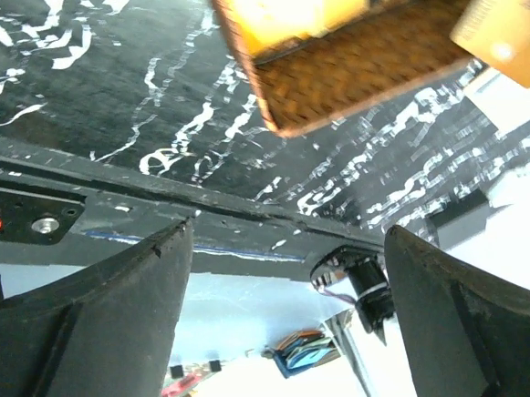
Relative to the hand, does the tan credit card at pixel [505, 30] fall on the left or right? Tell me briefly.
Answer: Relative to the gripper, the tan credit card at pixel [505, 30] is on the right.
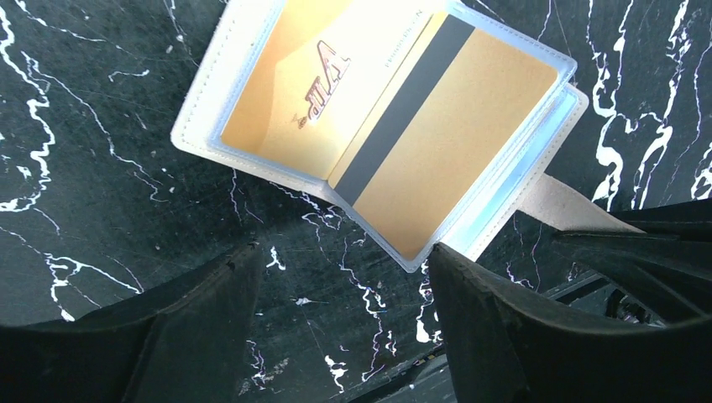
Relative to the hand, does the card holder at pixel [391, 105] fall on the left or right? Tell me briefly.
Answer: Relative to the gripper, the card holder at pixel [391, 105] is on the right.
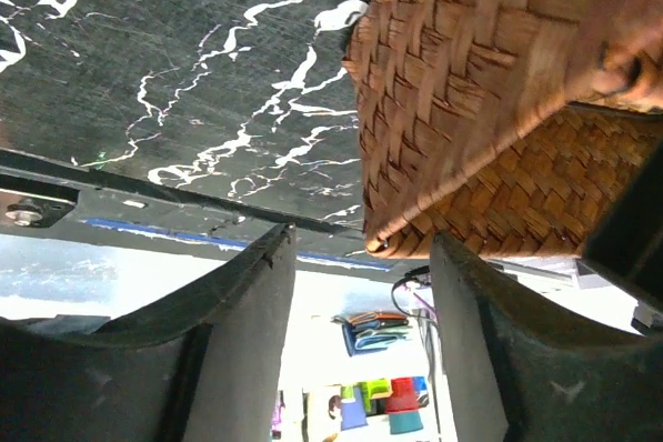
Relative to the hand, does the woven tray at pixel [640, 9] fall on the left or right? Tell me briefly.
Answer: Relative to the gripper, the woven tray at pixel [640, 9] is on the right.
